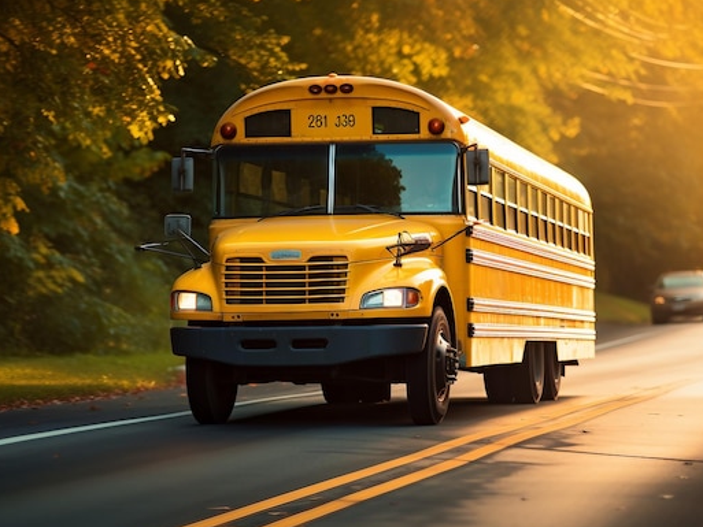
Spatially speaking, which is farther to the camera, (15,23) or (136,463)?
(15,23)

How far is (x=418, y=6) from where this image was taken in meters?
33.0

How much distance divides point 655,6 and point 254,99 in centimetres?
2609

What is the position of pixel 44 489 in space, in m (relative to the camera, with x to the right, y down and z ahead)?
(-1.87, 1.38, 11.39)

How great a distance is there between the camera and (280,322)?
1584 cm

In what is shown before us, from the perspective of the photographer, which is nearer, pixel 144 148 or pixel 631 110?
pixel 144 148

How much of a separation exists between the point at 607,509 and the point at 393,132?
739 cm

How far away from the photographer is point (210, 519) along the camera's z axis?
9852 millimetres

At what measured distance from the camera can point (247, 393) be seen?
23.3 m

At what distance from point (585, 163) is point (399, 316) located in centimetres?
5368

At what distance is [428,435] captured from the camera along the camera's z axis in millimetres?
15177

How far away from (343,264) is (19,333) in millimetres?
16222

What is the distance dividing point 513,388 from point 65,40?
6.45 meters

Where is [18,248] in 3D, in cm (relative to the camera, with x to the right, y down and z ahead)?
(-523, -24, 2933)

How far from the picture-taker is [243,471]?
40.6 ft

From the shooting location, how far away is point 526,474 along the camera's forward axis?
39.9 ft

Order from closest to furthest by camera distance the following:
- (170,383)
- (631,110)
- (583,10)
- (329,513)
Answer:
(329,513) → (170,383) → (583,10) → (631,110)

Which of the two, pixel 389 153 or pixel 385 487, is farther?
pixel 389 153

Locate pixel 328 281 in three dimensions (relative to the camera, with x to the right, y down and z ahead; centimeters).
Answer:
(-20, 15, 1570)

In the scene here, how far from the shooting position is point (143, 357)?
30.5 m

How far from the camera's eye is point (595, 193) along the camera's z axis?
69.9 metres

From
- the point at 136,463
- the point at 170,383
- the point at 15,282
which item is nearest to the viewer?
the point at 136,463

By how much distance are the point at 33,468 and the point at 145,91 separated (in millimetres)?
10117
